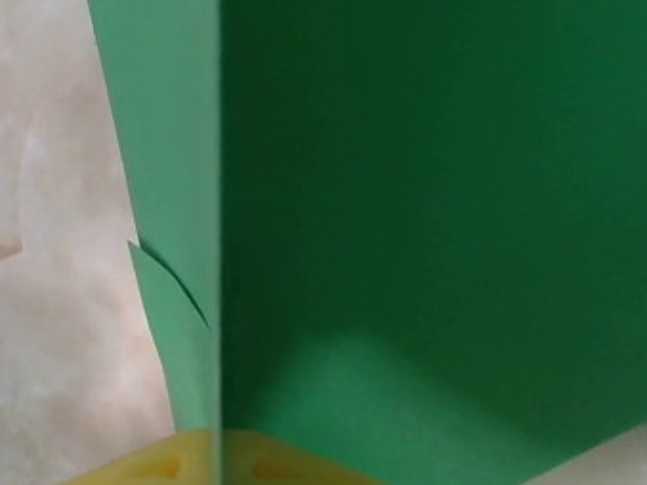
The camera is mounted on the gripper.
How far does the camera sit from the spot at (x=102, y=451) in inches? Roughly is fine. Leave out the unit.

7

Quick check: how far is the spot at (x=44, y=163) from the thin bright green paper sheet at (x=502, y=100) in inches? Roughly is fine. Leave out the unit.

4

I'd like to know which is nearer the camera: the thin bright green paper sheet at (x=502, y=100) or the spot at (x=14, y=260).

thin bright green paper sheet at (x=502, y=100)

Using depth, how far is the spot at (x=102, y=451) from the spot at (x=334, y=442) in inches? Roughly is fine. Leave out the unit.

3

